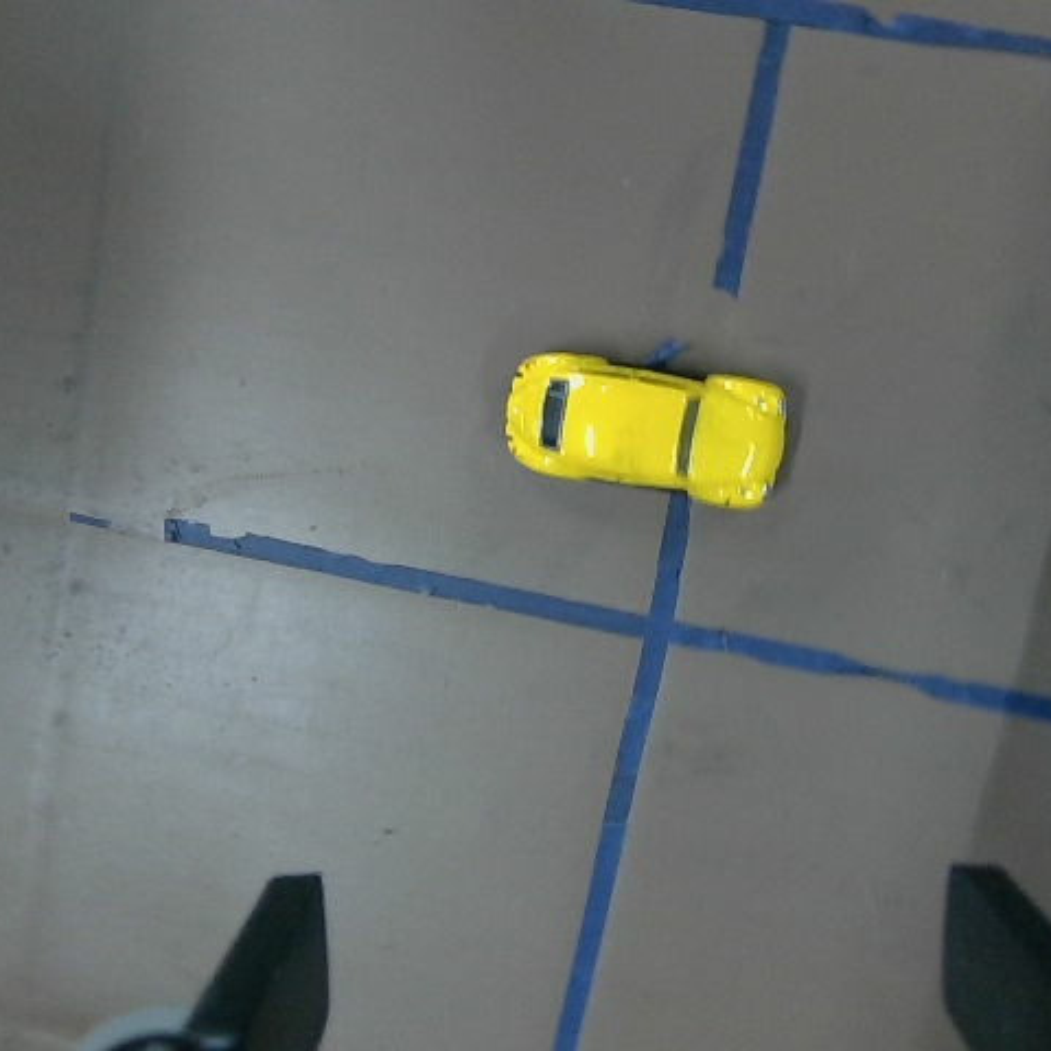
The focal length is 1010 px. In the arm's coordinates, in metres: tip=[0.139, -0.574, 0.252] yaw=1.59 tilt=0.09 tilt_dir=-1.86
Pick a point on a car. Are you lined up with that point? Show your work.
Car: pixel (585, 417)
Where the gripper would land: (643, 627)
Gap right in the image ~ -0.019 m
Gap up in the image ~ 0.084 m
Image right, in the arm's axes = (cos(yaw), sin(yaw)) = (cos(1.59), sin(1.59)) = (-0.019, 1.000)
Image up, in the arm's axes = (-sin(yaw), cos(yaw)) = (-1.000, -0.019)
Move = gap right * image right + gap up * image up = -0.019 * (-0.019, 1.000) + 0.084 * (-1.000, -0.019) = (-0.084, -0.021) m
Goal = tip + move = (0.139, -0.574) + (-0.084, -0.021) = (0.055, -0.595) m
Length of the move = sqrt((-0.084)**2 + (-0.021)**2) = 0.087 m
Lined up (within 0.02 m)? 0.087 >= 0.02, so no
